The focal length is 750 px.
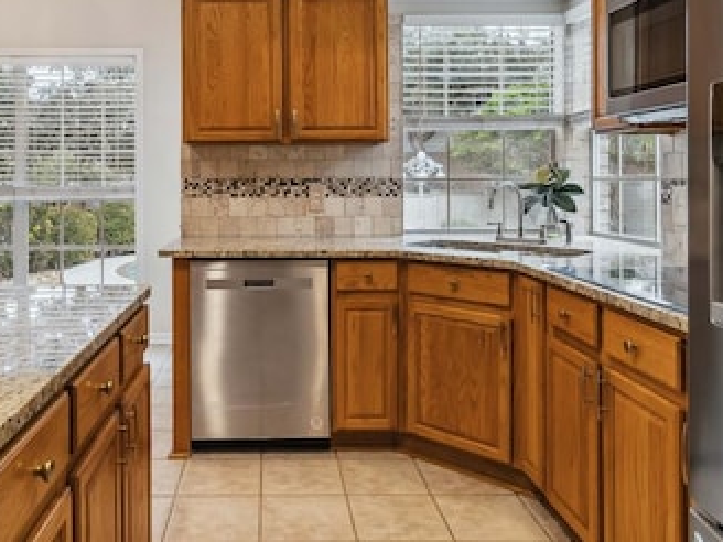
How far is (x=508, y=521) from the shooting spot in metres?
2.86

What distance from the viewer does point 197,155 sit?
3918mm

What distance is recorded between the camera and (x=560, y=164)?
165 inches

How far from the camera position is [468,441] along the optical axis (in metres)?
3.24

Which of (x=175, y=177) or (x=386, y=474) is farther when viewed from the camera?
(x=175, y=177)

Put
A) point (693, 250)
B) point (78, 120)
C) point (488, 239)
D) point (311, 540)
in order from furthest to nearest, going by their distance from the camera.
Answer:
1. point (78, 120)
2. point (488, 239)
3. point (311, 540)
4. point (693, 250)

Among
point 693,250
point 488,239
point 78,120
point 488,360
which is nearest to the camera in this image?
point 693,250

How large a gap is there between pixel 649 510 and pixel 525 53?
9.04 ft

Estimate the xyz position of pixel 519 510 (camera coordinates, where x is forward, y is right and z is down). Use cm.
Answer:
(295, 56, 87)

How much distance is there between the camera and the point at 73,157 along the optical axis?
5248 millimetres

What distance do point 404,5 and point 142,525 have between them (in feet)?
9.88

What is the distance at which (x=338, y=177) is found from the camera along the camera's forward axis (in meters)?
4.04

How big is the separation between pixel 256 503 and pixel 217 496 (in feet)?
0.55

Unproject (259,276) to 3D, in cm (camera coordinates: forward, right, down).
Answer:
(334, -46, 2)

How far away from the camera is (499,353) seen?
3.09 metres

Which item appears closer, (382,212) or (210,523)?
(210,523)

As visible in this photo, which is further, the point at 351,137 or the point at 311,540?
the point at 351,137

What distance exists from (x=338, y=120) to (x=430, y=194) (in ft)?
2.64

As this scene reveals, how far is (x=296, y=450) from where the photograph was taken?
11.4 ft

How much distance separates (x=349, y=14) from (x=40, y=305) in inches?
94.4

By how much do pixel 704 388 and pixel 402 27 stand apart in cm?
310

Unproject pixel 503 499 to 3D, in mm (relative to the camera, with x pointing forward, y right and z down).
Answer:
(3047, 521, 855)

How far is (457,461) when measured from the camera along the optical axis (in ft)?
11.0
